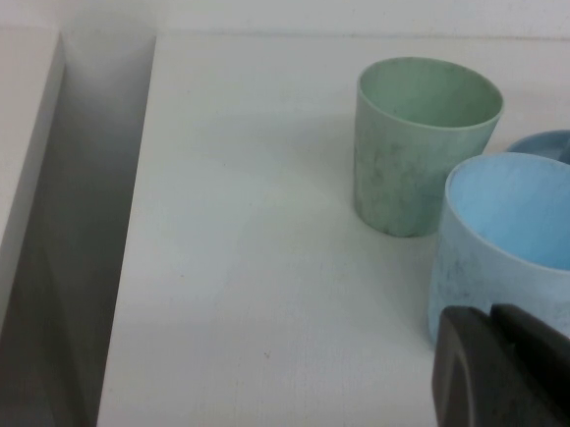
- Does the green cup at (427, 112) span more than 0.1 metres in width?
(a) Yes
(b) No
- b
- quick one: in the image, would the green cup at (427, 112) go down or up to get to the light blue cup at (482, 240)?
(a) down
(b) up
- a
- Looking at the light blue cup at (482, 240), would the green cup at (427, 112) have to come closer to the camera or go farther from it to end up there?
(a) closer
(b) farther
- a
